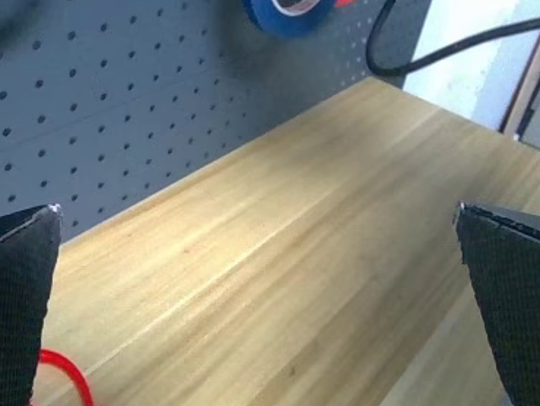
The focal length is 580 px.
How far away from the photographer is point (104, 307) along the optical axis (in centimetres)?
37.9

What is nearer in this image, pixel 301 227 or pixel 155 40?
pixel 155 40

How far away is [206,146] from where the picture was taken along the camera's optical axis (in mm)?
503

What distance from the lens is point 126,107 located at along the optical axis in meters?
0.392

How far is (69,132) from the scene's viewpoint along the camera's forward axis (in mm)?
361

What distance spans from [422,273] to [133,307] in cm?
22.8

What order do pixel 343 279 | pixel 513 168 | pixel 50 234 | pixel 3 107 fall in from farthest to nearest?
pixel 513 168 > pixel 343 279 > pixel 3 107 > pixel 50 234

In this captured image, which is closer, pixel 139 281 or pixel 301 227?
pixel 139 281

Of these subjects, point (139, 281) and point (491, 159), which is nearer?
point (139, 281)

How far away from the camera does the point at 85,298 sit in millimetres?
382

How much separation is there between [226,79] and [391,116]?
0.260m

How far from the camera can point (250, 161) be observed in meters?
0.542

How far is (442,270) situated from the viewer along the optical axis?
47.8cm

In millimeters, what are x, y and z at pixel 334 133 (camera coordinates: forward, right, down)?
(611, 66, -73)

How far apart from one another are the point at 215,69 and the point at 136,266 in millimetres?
167

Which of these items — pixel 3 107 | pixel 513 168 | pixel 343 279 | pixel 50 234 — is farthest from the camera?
pixel 513 168

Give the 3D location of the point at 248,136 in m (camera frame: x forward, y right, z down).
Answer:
(0.557, -0.022, -0.064)

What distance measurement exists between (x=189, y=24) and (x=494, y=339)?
34.9 cm

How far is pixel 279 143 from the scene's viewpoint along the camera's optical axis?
0.574 meters

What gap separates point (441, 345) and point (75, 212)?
0.901 feet

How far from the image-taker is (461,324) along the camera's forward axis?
437mm

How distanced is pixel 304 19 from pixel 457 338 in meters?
0.257

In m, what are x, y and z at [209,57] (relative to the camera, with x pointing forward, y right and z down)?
(0.439, -0.047, -0.112)
